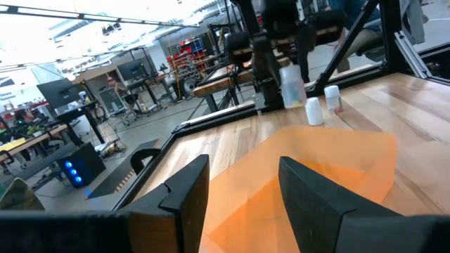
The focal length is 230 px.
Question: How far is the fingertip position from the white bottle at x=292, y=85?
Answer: 29.7 cm

